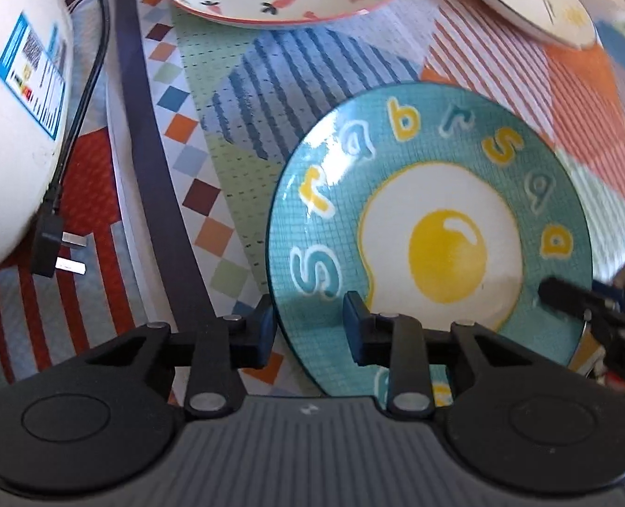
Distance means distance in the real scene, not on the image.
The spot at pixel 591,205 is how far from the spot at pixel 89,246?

It's about 0.362 metres.

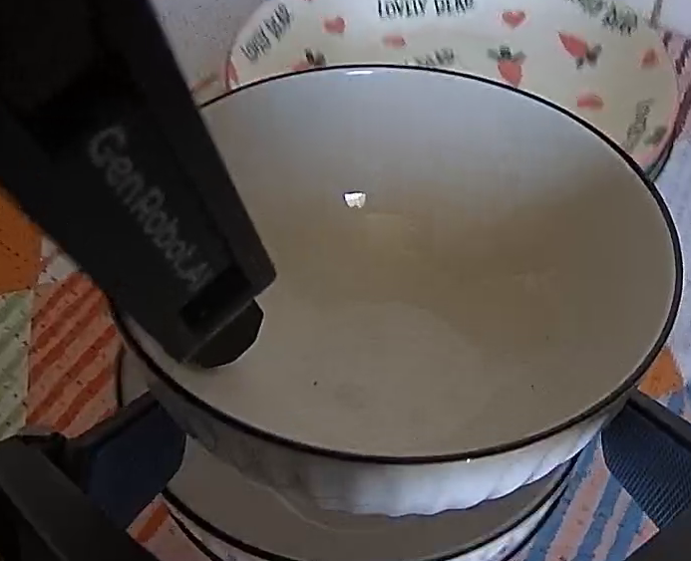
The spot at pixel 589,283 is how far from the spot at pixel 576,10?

It's about 0.262 metres.

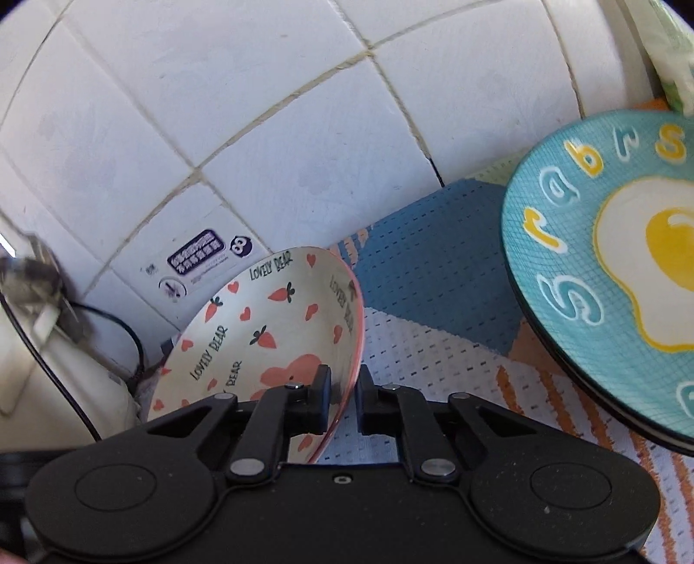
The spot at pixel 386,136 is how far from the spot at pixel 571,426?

It's about 0.209 metres.

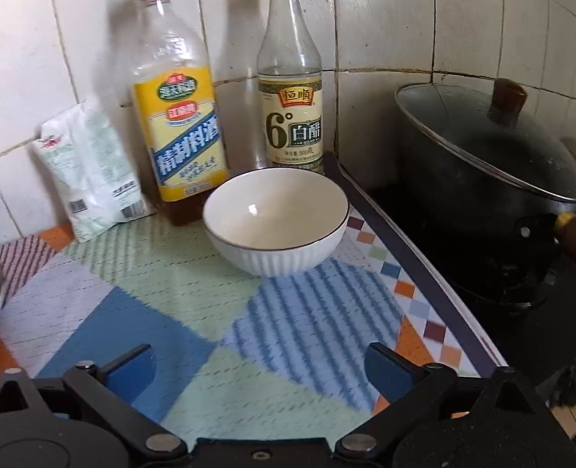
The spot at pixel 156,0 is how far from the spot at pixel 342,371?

It's about 0.342 metres.

